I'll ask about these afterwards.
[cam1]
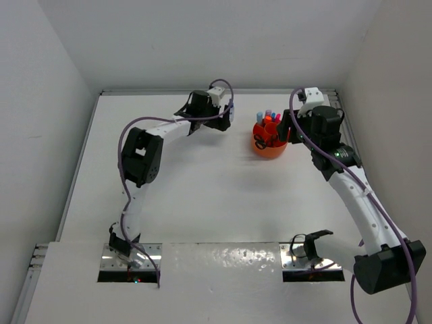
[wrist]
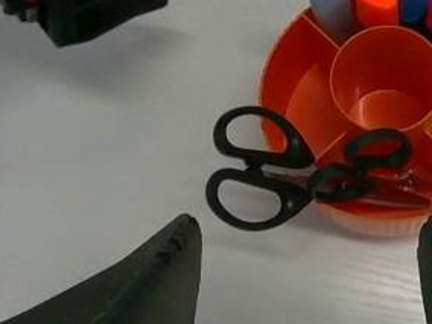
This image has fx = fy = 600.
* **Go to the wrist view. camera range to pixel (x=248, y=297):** 41.5cm
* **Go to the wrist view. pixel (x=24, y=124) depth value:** 49.9cm
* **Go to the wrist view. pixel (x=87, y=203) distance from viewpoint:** 46.6cm
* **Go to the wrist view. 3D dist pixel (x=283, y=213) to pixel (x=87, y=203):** 19.3cm
